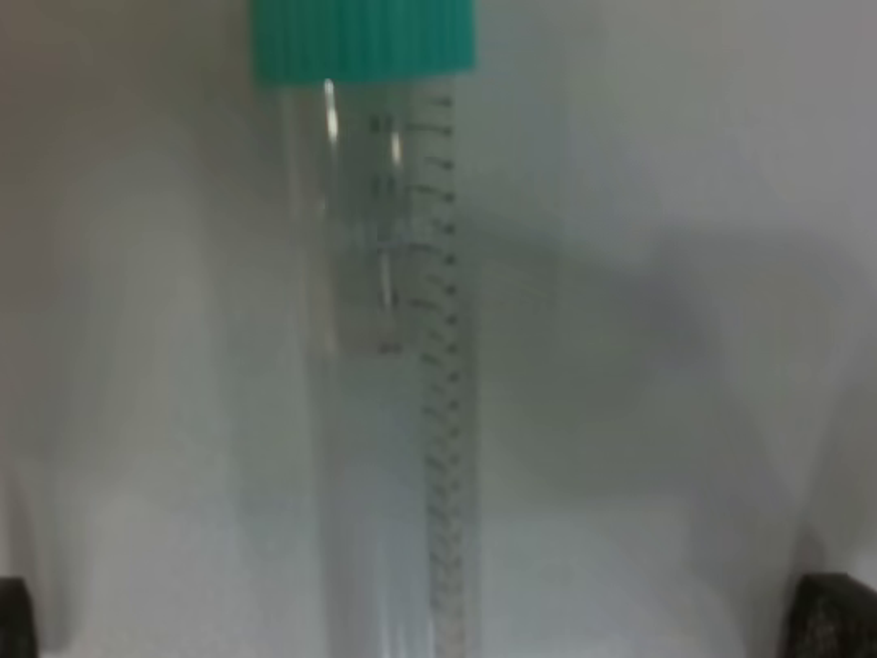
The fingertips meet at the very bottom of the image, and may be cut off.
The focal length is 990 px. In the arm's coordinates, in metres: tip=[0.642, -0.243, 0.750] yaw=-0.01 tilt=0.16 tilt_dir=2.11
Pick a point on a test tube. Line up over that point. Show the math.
Test tube: pixel (387, 410)
Where the gripper would land: (404, 586)
Offset right in the picture ≈ -0.002 m
Offset up in the picture ≈ 0.024 m
Picture right, in the arm's axes = (cos(yaw), sin(yaw)) = (cos(-0.01), sin(-0.01)) = (1.000, -0.010)
Picture up, in the arm's axes = (-sin(yaw), cos(yaw)) = (0.010, 1.000)
Move = offset right × picture right + offset up × picture up = -0.002 × (1.000, -0.010) + 0.024 × (0.010, 1.000) = (-0.002, 0.024) m
Goal = tip + move = (0.642, -0.243) + (-0.002, 0.024) = (0.640, -0.219) m
Length of the move = √((-0.002)² + 0.024²) = 0.024 m
Lined up before the move (within 0.02 m)? 0.024 ≥ 0.02, so no
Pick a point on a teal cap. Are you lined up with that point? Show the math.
Teal cap: pixel (363, 35)
Where the gripper would land: (404, 586)
Offset right in the picture ≈ -0.005 m
Offset up in the picture ≈ 0.069 m
Picture right, in the arm's axes = (cos(yaw), sin(yaw)) = (cos(-0.01), sin(-0.01)) = (1.000, -0.010)
Picture up, in the arm's axes = (-sin(yaw), cos(yaw)) = (0.010, 1.000)
Move = offset right × picture right + offset up × picture up = -0.005 × (1.000, -0.010) + 0.069 × (0.010, 1.000) = (-0.004, 0.069) m
Goal = tip + move = (0.642, -0.243) + (-0.004, 0.069) = (0.638, -0.174) m
Length of the move = √((-0.004)² + 0.069²) = 0.069 m
Lined up (within 0.02 m)? 0.069 ≥ 0.02, so no
